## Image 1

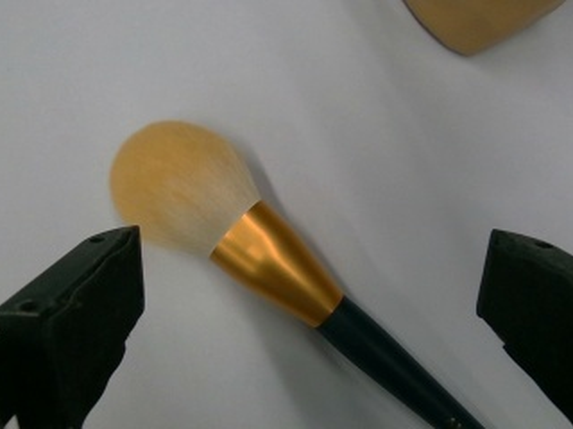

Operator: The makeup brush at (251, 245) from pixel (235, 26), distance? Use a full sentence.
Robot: Between the makeup brush at (251, 245) and pixel (235, 26), the distance is 106 mm.
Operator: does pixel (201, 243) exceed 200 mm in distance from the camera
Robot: No.
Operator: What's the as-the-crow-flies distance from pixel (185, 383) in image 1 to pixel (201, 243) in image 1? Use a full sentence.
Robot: Pixel (201, 243) in image 1 lies at a distance from pixel (185, 383) in image 1 of about 56 mm.
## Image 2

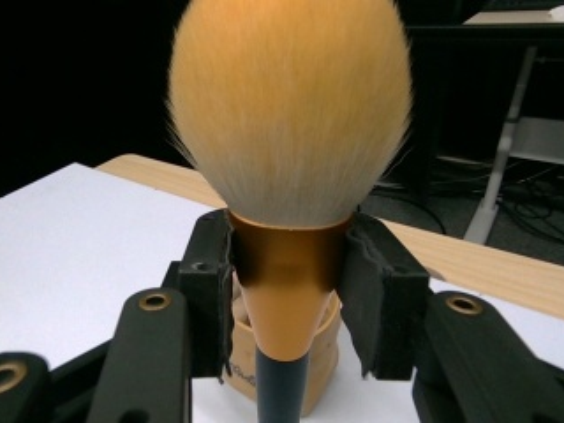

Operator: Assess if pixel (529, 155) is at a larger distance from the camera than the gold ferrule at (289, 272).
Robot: Yes.
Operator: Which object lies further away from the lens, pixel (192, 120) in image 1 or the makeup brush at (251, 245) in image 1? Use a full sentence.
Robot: From the camera's viewpoint, the farther of pixel (192, 120) in image 1 and the makeup brush at (251, 245) in image 1 is pixel (192, 120) in image 1.
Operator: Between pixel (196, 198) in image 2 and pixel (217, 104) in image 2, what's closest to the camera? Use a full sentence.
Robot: Of pixel (217, 104) in image 2 and pixel (196, 198) in image 2, the one nearer the lens is pixel (217, 104) in image 2.
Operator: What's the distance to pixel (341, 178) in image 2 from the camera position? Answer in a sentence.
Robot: The distance from the camera to pixel (341, 178) in image 2 comes out to 73 mm.
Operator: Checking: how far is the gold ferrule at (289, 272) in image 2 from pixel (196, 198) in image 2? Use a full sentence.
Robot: The 3D distance between the gold ferrule at (289, 272) in image 2 and pixel (196, 198) in image 2 comes to 453 mm.
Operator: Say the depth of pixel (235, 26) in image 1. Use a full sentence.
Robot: Pixel (235, 26) in image 1 lies at roughly 176 mm from the camera.
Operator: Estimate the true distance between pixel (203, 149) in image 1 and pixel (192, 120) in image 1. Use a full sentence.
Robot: The distance separating pixel (203, 149) in image 1 and pixel (192, 120) in image 1 is roughly 39 mm.
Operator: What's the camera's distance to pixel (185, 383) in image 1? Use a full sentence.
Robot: By my estimate, pixel (185, 383) in image 1 is 146 mm from the camera.
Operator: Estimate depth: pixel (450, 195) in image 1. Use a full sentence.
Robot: The z-distance from the camera to pixel (450, 195) in image 1 is 165 mm.
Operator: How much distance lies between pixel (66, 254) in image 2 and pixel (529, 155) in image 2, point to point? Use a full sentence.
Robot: Between pixel (66, 254) in image 2 and pixel (529, 155) in image 2, the distance is 1573 mm.
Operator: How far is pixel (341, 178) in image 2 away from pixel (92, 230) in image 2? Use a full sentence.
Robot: The Euclidean distance from pixel (341, 178) in image 2 to pixel (92, 230) in image 2 measures 443 mm.
